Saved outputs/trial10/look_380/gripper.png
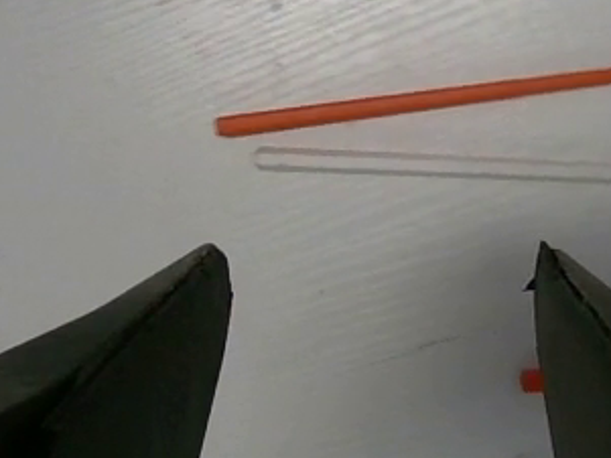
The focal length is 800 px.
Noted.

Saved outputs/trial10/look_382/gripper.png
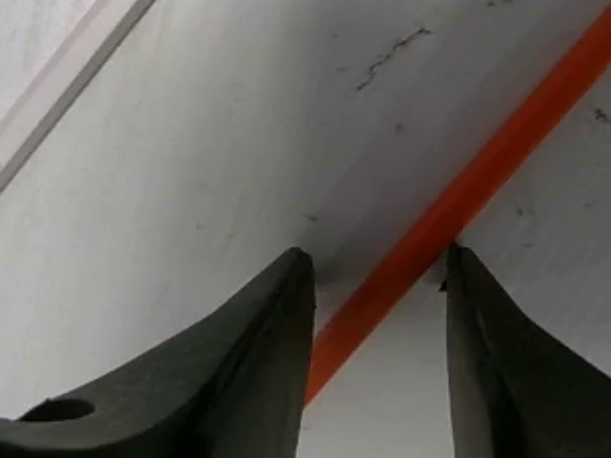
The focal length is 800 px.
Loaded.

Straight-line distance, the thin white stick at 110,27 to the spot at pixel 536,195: 76 millimeters.
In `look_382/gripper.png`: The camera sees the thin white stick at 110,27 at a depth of 127 millimeters.
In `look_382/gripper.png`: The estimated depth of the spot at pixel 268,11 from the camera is 123 millimeters.
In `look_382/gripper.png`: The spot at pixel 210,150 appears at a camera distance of 138 millimeters.
